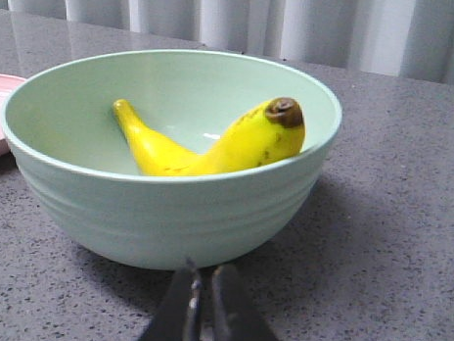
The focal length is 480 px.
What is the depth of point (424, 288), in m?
0.28
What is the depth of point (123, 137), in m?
0.37
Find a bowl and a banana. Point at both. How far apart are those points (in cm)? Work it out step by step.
Bowl: pixel (145, 221), depth ~ 21.9 cm
Banana: pixel (267, 135), depth ~ 22.9 cm
Difference across the image ~ 7.0 cm
Depth difference = 22.9 - 21.9 = 1.0 cm
Total distance = sqrt(difference across the image**2 + depth difference**2) = sqrt(7.0**2 + 1.0**2) = 7.1 cm
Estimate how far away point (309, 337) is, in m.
0.25
